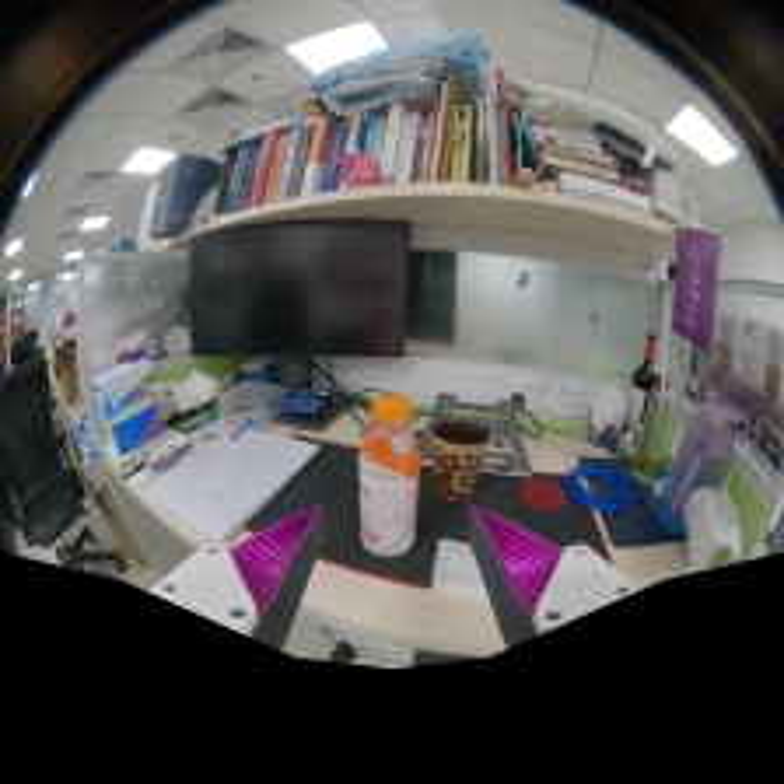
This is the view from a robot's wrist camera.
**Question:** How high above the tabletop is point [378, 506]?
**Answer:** It's 3.3 inches up.

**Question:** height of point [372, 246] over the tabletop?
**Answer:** It's 15.2 inches up.

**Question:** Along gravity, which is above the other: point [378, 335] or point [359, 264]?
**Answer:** It's point [359, 264].

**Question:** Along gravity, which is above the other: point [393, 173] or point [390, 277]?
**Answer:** Point [393, 173] is higher.

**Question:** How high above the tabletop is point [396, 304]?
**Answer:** It's 10.1 inches up.

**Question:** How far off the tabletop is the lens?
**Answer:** It's 11.8 inches up.

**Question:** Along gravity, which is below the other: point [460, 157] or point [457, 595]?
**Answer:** It's point [457, 595].

